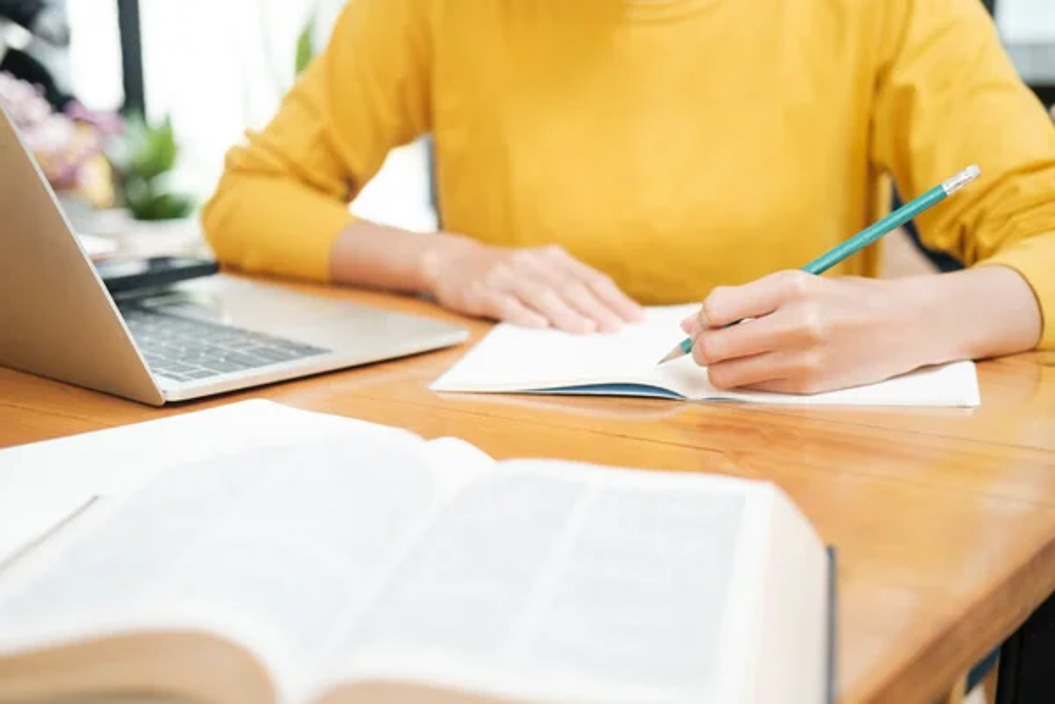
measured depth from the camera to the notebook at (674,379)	31.3in
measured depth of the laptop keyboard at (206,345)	33.2in
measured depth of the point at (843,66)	42.3in
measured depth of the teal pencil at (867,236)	31.4in
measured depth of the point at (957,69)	39.9in
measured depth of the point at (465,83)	45.6in
